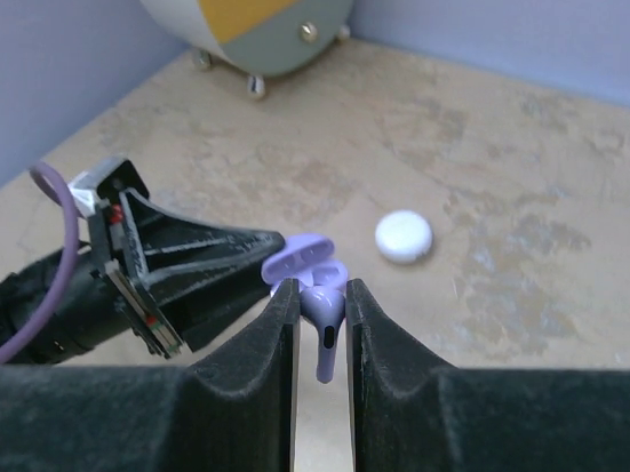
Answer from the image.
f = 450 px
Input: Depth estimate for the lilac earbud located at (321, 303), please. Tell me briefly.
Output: Along the camera's viewing axis, the lilac earbud located at (321, 303) is 14.5 cm out.
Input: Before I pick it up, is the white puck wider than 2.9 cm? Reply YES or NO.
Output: YES.
